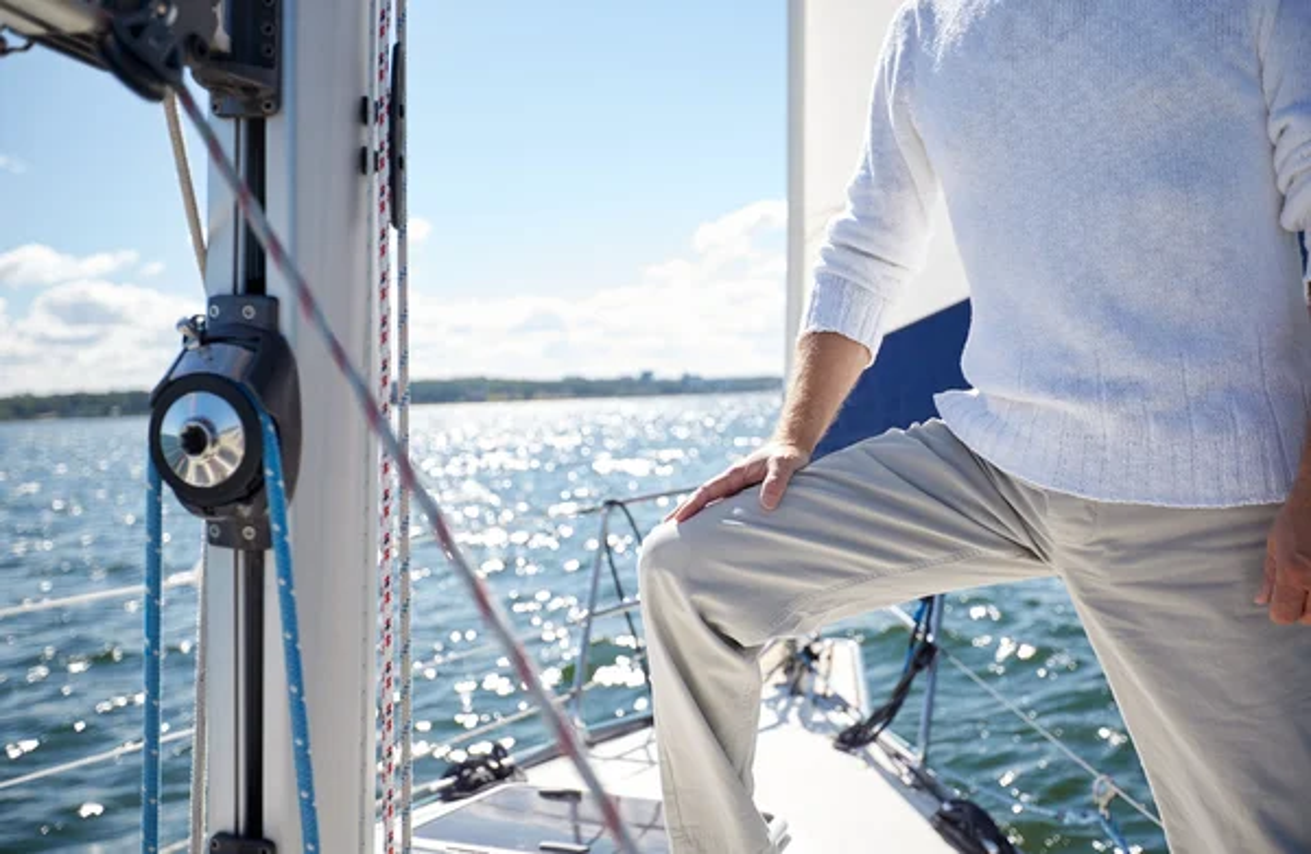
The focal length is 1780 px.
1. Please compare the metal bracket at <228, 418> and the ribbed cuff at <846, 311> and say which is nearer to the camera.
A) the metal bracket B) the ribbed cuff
A
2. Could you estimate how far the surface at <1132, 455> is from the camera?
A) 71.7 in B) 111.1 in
A
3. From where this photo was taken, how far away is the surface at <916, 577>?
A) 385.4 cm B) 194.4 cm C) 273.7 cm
B
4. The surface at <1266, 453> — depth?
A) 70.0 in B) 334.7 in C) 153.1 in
A
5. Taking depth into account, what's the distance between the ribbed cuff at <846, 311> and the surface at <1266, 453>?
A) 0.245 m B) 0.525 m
B
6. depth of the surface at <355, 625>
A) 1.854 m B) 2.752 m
A
